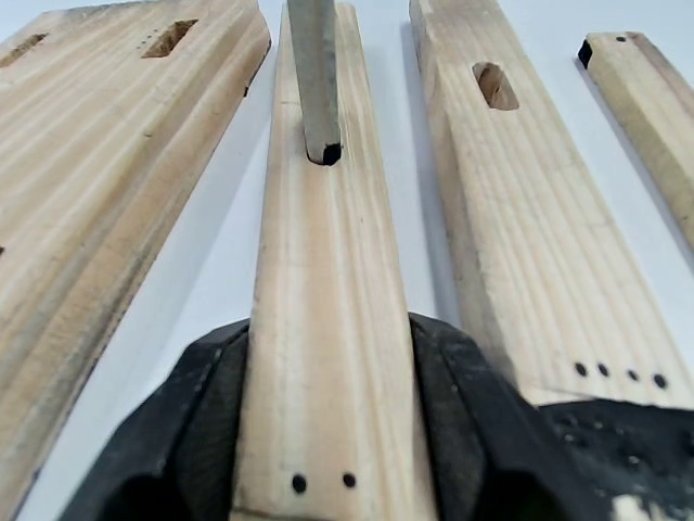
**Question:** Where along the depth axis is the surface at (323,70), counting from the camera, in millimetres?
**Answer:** It's 88 millimetres away.

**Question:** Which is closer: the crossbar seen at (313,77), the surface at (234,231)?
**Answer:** Pretty sure it's the crossbar seen at (313,77).

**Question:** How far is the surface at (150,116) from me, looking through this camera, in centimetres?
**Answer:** The surface at (150,116) sits about 12.9 centimetres away.

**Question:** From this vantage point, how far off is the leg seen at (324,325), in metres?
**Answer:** I'd say 0.087 metres.

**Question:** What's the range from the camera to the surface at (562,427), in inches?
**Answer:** About 2.8 inches from the camera.

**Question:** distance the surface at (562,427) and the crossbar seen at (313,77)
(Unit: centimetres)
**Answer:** The distance is about 10.6 centimetres.

